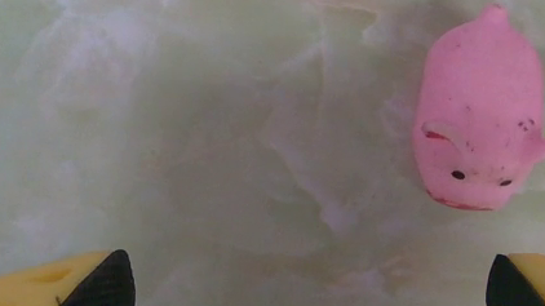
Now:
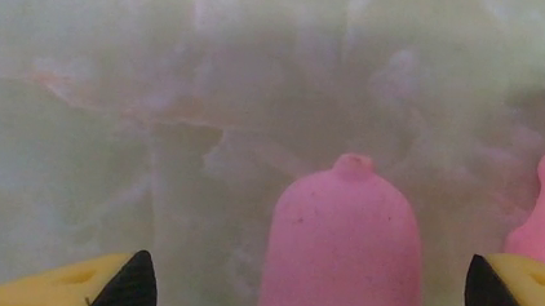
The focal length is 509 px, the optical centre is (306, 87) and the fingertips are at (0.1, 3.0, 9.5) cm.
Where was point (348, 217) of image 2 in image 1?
[493, 43]
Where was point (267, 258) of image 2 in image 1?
[426, 78]
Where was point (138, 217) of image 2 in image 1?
[311, 72]
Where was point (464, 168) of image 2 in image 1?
out of view
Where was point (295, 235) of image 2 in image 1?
[453, 55]
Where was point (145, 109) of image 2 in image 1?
out of view
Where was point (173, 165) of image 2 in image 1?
[338, 37]
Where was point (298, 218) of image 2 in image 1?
[456, 45]
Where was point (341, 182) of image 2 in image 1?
[486, 22]
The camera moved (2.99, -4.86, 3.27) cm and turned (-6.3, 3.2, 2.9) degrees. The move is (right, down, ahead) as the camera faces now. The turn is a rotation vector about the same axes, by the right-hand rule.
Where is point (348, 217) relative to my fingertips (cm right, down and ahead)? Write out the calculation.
Same point in image 1: (493, 43)
Lens distortion: small
Without the rotation = (493, 43) rotated by (6.3, -3.2, -2.9) degrees = (460, -22)
Shift in y = -22 - 217 = -239 px
Pixels from centre = -22 - 87 = -109 px
Depth = (focal length · move down - pixels from centre · move ahead) / shift = (509 · (-4.86) - (-109) · 3.27) / (-239) = (-2473.74 - (-356.43)) / (-239) = -2117.31 / (-239) = 8.9 cm
Right of the camera = (x - centre x) · depth / focal length = (348 - 306) · 8.9 / 509 = 0.7 cm
Down from the camera = (y - centre y) · depth / focal length = (217 - 87) · 8.9 / 509 = 2.3 cm
Offset = (right, down, depth) - fingertips = (0.7, 2.3, 8.9) - (0.1, 3.0, 9.5) = (0.6, -0.7, -0.6) cm
Between the fingers? yes
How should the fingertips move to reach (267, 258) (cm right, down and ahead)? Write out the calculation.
Same point in image 1: (426, 78)
Lens distortion: small
Without the rotation = (426, 78) rotated by (6.3, -3.2, -2.9) degrees = (395, 17)
Shift in y = 17 - 258 = -241 px
Pixels from centre = 17 - 87 = -70 px
Depth = (focal length · move down - pixels from centre · move ahead) / shift = (509 · (-4.86) - (-70) · 3.27) / (-241) = (-2473.74 - (-228.9)) / (-241) = -2244.84 / (-241) = 9.3 cm
Right of the camera = (x - centre x) · depth / focal length = (267 - 306) · 9.3 / 509 = -0.7 cm
Down from the camera = (y - centre y) · depth / focal length = (258 - 87) · 9.3 / 509 = 3.1 cm
Offset = (right, down, depth) - fingertips = (-0.7, 3.1, 9.3) - (0.1, 3.0, 9.5) = (-0.8, 0.1, -0.2) cm
Between the fingers? yes
